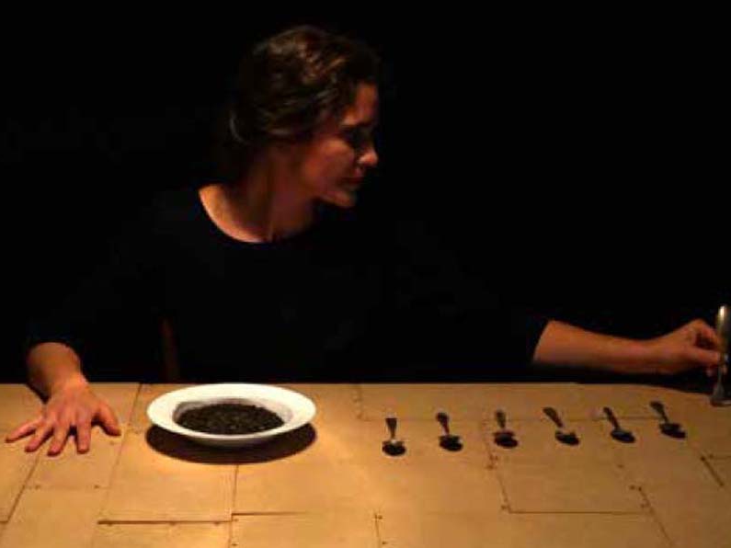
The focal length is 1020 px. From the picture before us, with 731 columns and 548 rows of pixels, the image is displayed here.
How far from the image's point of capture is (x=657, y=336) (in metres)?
2.83

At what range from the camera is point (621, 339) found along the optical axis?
1986 mm

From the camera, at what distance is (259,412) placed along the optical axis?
1620mm

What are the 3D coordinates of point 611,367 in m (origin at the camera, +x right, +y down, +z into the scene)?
(0.48, 0.18, 1.98)

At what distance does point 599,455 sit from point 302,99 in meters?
0.88

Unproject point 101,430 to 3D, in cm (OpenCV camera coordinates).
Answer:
(-42, 25, 163)

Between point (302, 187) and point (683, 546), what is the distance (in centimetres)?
110

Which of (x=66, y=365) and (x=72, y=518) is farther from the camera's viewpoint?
(x=66, y=365)

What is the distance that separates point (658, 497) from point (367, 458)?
43cm

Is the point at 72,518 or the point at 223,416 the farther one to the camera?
the point at 223,416

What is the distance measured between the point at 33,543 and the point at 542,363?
3.58ft

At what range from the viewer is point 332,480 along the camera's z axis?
1466mm

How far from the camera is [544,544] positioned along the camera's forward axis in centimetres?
131

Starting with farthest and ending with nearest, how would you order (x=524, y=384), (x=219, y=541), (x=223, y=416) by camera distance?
(x=524, y=384), (x=223, y=416), (x=219, y=541)

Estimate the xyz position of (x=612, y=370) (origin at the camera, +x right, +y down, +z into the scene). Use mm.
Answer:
(481, 187, 1985)

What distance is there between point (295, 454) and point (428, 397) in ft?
1.10

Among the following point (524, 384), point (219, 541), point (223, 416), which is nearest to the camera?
point (219, 541)

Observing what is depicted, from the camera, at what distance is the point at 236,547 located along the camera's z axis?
1286mm

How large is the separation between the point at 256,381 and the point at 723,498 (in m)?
1.00

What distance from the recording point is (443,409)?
5.73 ft

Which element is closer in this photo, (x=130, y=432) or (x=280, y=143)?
(x=130, y=432)

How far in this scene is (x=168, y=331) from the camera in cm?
218

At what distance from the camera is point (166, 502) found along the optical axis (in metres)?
1.39
